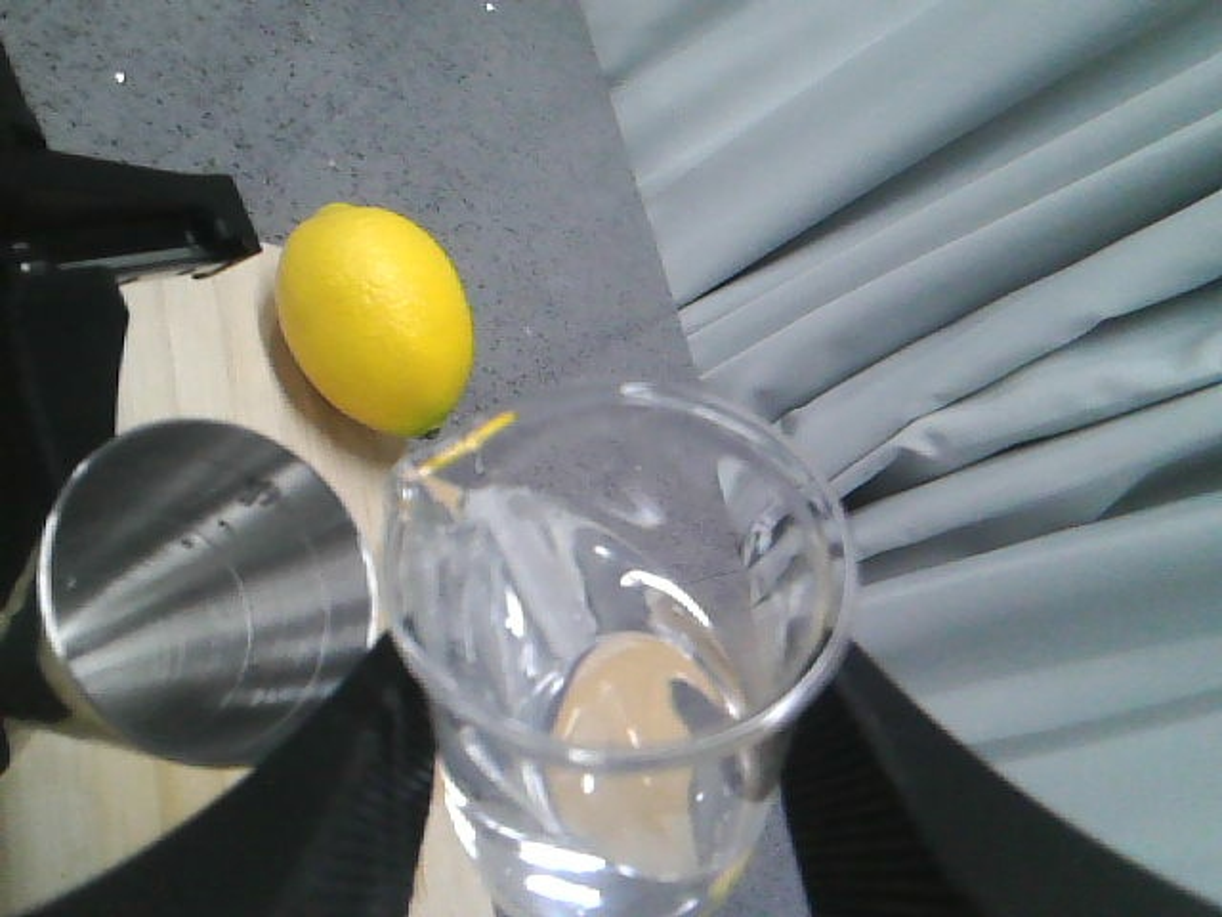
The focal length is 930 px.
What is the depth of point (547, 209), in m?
0.587
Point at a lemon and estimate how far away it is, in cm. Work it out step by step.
Location: (371, 304)
Edges: (293, 231), (459, 397)
Apparent span = √((459 - 293)² + (397 - 231)²) = 235 px
Actual span ≈ 7.9 cm
Distance = focal length × actual span / apparent span = 930 × 7.9 / 235 = 31.3 cm
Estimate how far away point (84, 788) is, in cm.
23.8
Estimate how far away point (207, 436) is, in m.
0.123
